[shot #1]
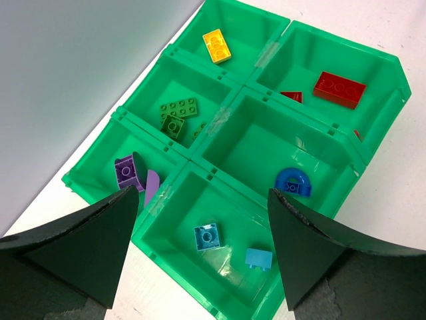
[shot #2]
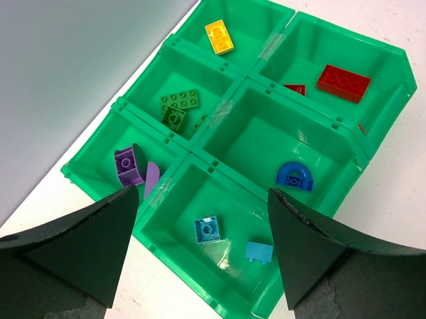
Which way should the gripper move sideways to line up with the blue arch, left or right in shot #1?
right
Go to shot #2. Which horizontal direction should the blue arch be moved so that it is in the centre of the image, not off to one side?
left
